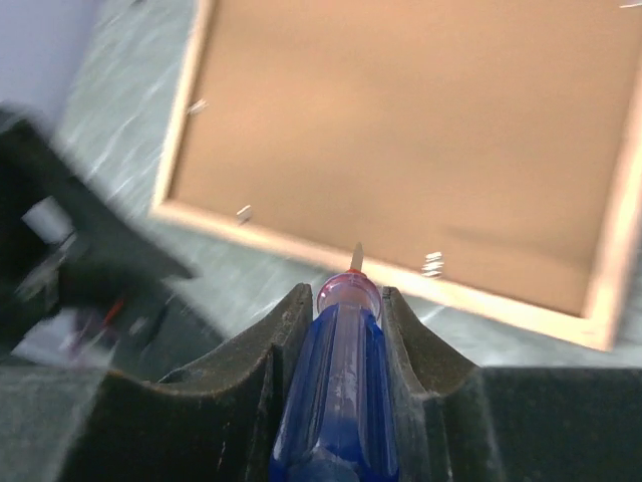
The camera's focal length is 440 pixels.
A string stretched from point (320, 194) to point (119, 141) would measure 32.4 cm.
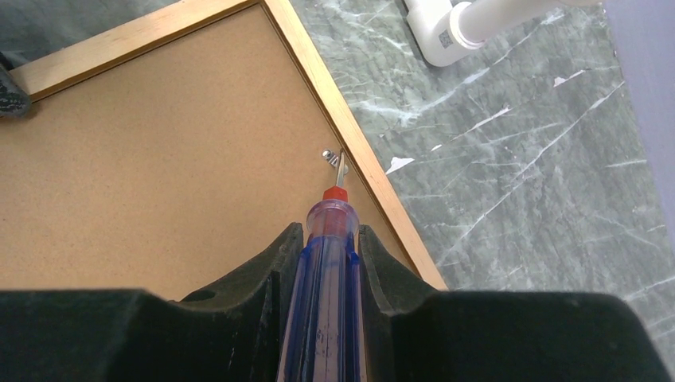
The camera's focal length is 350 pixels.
A string stretched from point (532, 136) to point (197, 113) would measure 29.1 cm.
